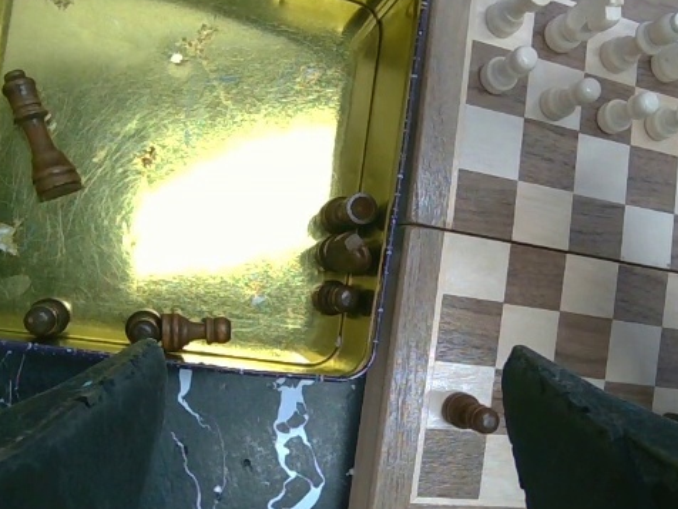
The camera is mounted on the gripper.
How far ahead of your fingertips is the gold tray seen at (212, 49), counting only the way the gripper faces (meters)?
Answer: That'd be 0.164 m.
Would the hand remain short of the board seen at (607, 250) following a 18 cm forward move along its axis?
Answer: Nope
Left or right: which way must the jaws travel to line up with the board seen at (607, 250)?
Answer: Right.
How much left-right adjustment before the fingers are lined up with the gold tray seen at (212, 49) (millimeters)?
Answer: Probably 53 mm left.
